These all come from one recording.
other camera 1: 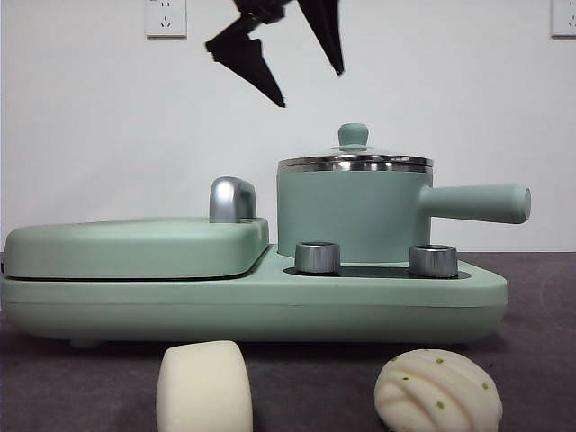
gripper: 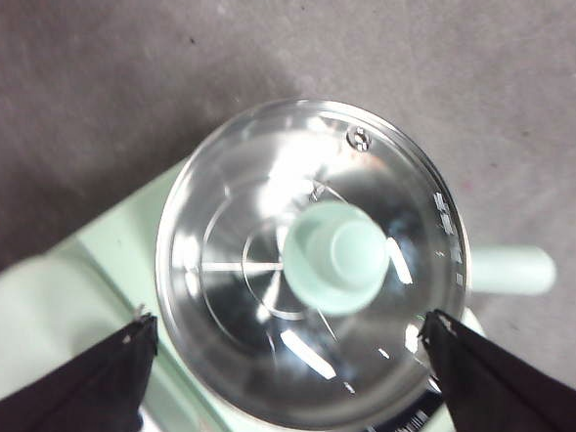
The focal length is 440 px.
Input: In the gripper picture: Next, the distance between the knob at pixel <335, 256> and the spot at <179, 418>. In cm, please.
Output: Measured in 3D, the distance from the knob at pixel <335, 256> to the spot at <179, 418> is 14.6 cm.
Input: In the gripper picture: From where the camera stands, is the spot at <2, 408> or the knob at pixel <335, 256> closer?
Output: The spot at <2, 408> and the knob at pixel <335, 256> differ in depth, and the closer of them is the spot at <2, 408>.
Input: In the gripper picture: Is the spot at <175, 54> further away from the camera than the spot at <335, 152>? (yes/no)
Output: yes
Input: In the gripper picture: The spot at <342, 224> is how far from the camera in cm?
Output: Looking through the camera, the spot at <342, 224> is about 17.7 cm away.
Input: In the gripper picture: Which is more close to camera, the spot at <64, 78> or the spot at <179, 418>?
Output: Of the spot at <64, 78> and the spot at <179, 418>, the shallower in depth is the spot at <179, 418>.
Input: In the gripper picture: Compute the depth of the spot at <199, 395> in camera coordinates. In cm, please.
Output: The estimated depth of the spot at <199, 395> from the camera is 26.6 cm.
